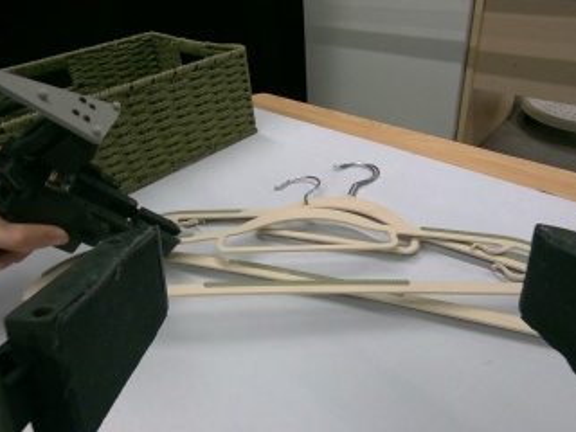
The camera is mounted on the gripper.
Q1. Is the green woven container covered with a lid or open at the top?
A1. Open at the top

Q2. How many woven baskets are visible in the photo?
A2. One basket

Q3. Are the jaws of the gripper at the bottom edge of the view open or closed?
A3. The gripper is open, with its two jaws spread wide apart.

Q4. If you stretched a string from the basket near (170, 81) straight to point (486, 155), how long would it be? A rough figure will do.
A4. 16in.

